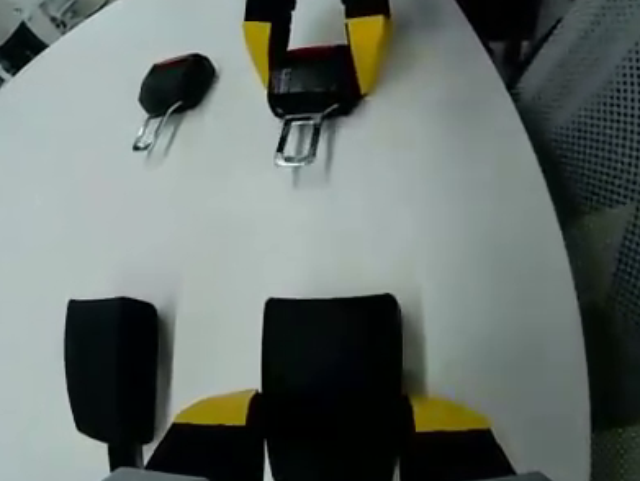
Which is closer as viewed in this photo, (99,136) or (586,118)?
(586,118)

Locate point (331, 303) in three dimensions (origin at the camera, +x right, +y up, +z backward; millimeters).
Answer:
(4, -21, -113)

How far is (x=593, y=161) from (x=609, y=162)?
11 millimetres

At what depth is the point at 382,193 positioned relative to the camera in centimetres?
16.3

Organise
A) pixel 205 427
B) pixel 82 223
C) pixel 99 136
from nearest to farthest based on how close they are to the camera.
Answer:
pixel 205 427 < pixel 82 223 < pixel 99 136

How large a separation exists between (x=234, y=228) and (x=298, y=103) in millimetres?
78

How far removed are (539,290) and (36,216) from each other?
35.0 centimetres

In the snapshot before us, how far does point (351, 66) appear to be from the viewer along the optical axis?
0.177m

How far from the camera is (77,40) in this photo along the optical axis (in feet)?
1.273

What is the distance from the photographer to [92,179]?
0.217 m

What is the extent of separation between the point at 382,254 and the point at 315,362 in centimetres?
6.3

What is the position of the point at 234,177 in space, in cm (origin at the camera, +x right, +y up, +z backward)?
(-4.7, 3.5, -18.6)

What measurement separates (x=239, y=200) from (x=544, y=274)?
0.504 ft

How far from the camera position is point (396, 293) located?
0.143 metres

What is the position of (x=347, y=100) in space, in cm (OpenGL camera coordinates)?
(1.5, 7.7, -18.0)

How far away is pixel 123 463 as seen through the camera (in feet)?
0.409

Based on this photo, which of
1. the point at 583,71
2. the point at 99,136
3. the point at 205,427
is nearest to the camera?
the point at 205,427

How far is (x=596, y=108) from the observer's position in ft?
0.407

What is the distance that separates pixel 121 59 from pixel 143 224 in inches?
9.20

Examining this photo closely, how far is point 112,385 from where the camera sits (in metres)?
0.127

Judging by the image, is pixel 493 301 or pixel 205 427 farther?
pixel 493 301

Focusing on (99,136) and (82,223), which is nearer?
(82,223)

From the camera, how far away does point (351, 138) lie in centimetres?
18.0
